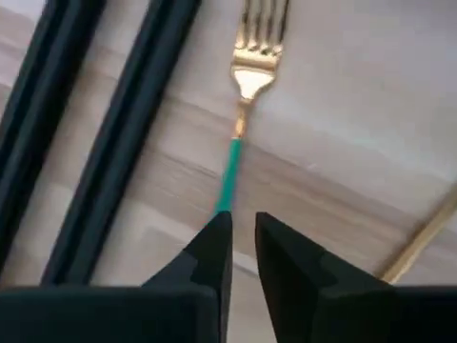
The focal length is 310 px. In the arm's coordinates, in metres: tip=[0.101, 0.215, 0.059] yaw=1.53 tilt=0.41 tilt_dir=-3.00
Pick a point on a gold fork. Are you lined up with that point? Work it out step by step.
Gold fork: pixel (248, 86)
Where the gripper would land: (247, 214)
Offset right in the picture ≈ 0.001 m
Offset up in the picture ≈ 0.073 m
Picture right, in the arm's axes = (cos(yaw), sin(yaw)) = (cos(1.53), sin(1.53)) = (0.041, 0.999)
Picture up, in the arm's axes = (-sin(yaw), cos(yaw)) = (-0.999, 0.041)
Move = offset right · picture right + offset up · picture up = 0.001 · (0.041, 0.999) + 0.073 · (-0.999, 0.041) = (-0.073, 0.004) m
Goal = tip + move = (0.101, 0.215) + (-0.073, 0.004) = (0.028, 0.219) m
Distance to move = √((-0.073)² + 0.004²) = 0.073 m
Lined up (within 0.02 m)? 0.073 ≥ 0.02, so no
